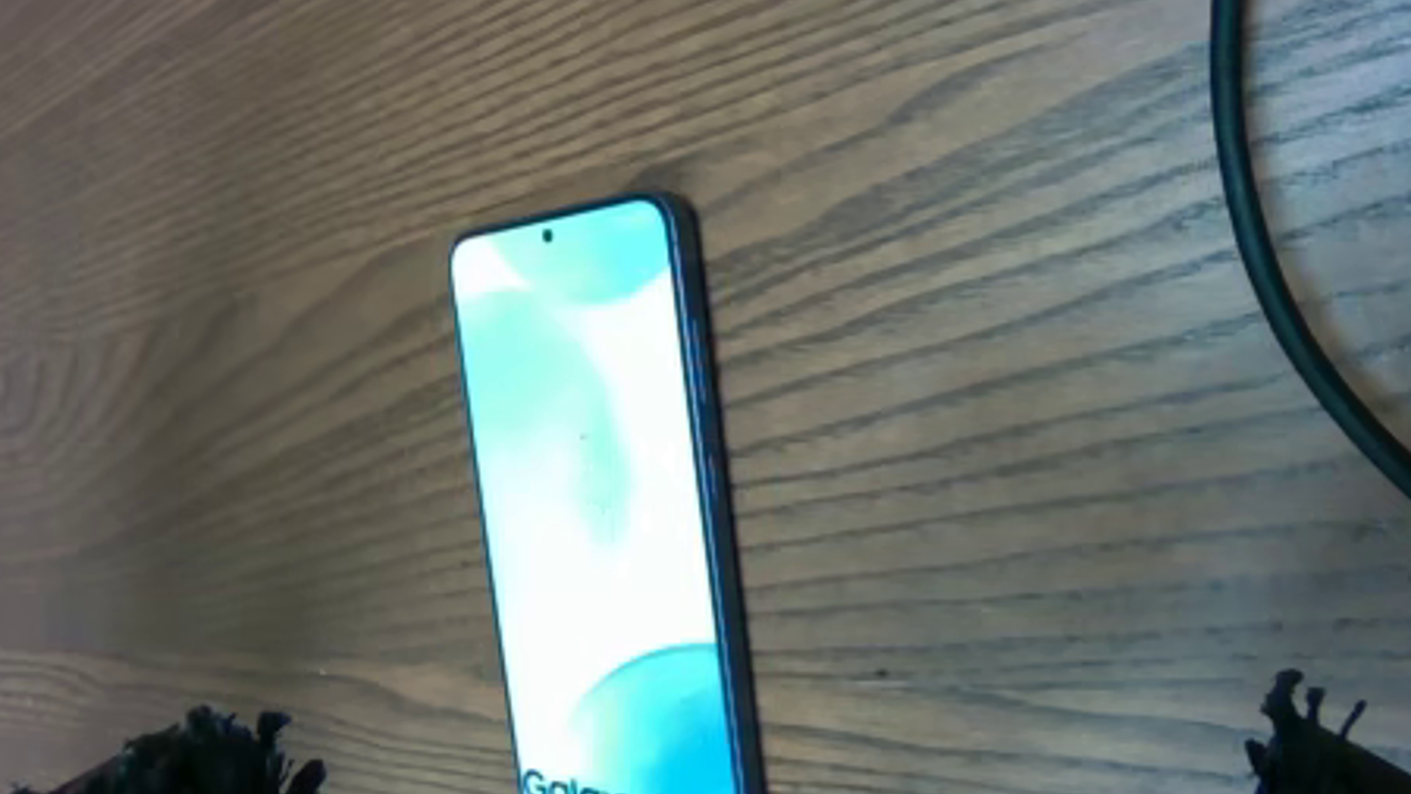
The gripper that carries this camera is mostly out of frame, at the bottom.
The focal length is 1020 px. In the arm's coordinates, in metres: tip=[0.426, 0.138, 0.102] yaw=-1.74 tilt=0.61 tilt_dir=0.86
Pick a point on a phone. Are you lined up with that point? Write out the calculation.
Phone: at (581, 327)
Spot straight below the gripper: (1081, 525)
Gap right in the image: about -0.115 m
Gap up in the image: about 0.033 m
Image right, in the arm's axes = (cos(yaw), sin(yaw)) = (cos(-1.74), sin(-1.74)) = (-0.168, -0.986)
Image up, in the arm's axes = (-sin(yaw), cos(yaw)) = (0.986, -0.168)
Move = gap right * image right + gap up * image up = -0.115 * (-0.168, -0.986) + 0.033 * (0.986, -0.168) = (0.052, 0.108) m
Target = tip + move = (0.426, 0.138) + (0.052, 0.108) = (0.478, 0.246) m
Length of the move = sqrt(0.052^2 + 0.108^2) = 0.120 m
Lined up (within 0.02 m)? 0.120 >= 0.02, so no
